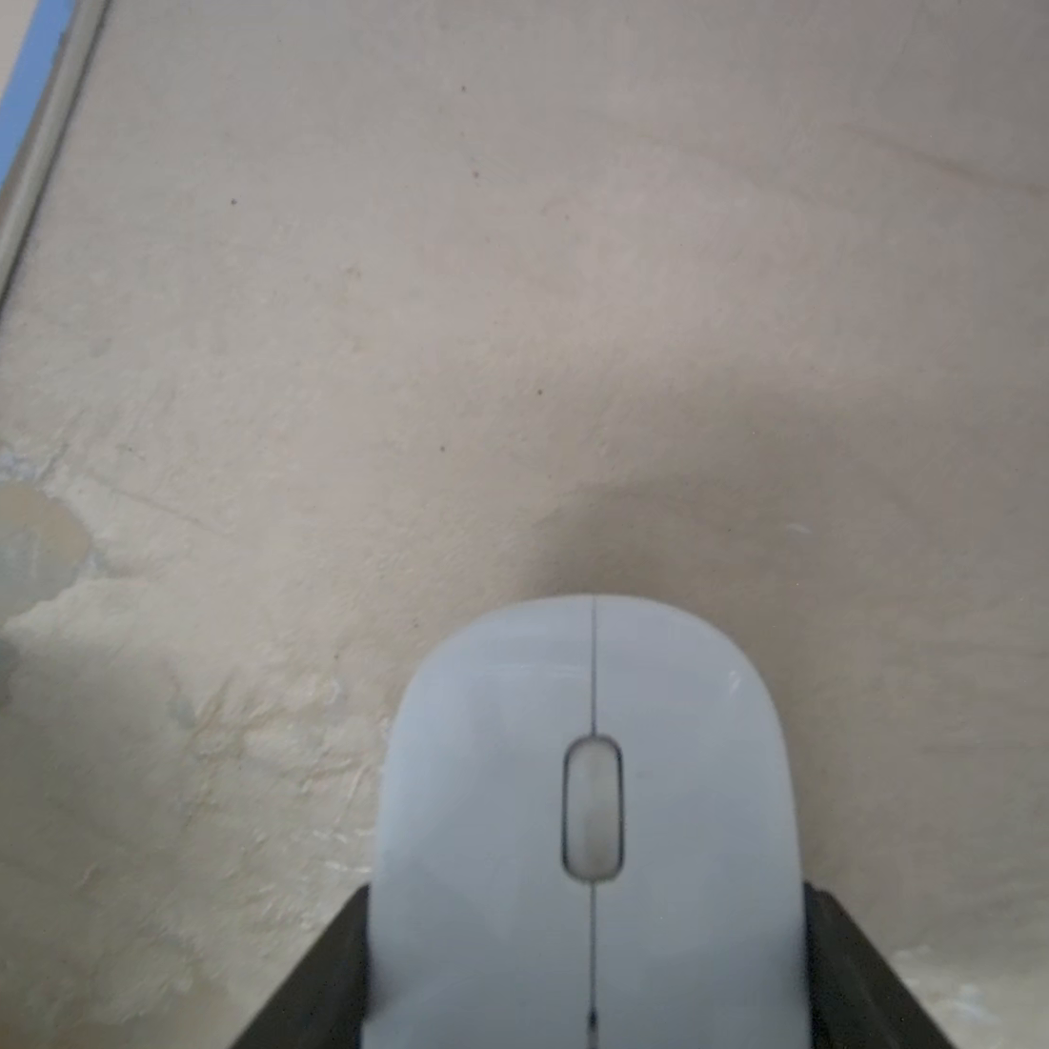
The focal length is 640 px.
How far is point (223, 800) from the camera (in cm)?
12.3
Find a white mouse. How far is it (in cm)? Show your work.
Location: (591, 994)
Edge pixels: (374, 869), (799, 869)
Span in the image = 799 - 374 = 425 px
True span ≈ 5.4 cm
Depth = focal length · true span / span in the image = 640 · 5.4 / 425 = 8.1 cm
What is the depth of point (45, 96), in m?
0.128
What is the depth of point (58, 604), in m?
0.126
